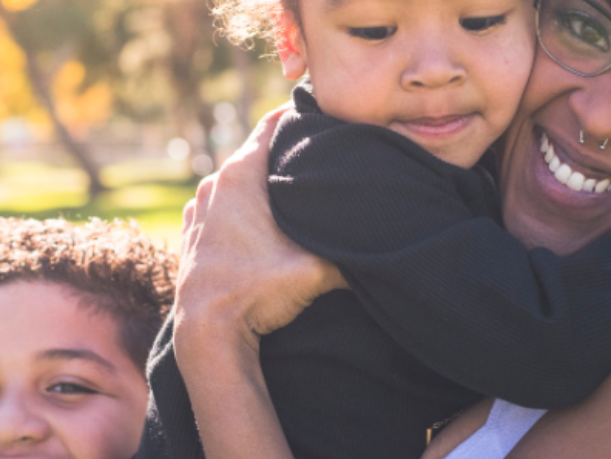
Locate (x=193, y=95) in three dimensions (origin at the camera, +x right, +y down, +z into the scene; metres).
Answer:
(-3.97, -4.79, 42.92)

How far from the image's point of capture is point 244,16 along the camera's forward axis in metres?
2.86

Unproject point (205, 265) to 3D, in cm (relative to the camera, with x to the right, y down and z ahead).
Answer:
(-18, 6, 217)

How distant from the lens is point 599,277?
6.02 feet

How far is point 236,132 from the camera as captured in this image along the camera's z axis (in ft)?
149

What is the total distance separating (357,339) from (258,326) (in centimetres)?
18

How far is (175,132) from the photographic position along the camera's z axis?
58299 millimetres

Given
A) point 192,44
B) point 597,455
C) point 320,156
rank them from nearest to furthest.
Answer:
1. point 597,455
2. point 320,156
3. point 192,44

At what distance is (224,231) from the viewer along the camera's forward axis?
7.18 ft

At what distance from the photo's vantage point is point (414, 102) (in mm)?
2343

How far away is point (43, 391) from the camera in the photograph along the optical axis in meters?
2.75

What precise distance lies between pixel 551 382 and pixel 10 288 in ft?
4.91

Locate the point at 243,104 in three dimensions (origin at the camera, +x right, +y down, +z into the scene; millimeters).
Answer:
(-1877, -3781, 36369)

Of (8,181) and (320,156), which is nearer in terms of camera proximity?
(320,156)

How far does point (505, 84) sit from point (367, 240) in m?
0.54

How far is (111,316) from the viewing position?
2882 millimetres

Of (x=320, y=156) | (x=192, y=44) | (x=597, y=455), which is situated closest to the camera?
(x=597, y=455)

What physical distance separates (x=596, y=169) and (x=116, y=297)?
4.08ft

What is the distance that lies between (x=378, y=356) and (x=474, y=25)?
729 millimetres

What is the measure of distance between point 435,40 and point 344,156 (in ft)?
1.25

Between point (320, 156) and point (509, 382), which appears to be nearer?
point (509, 382)

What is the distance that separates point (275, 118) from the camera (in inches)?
96.2

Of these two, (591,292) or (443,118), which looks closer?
(591,292)
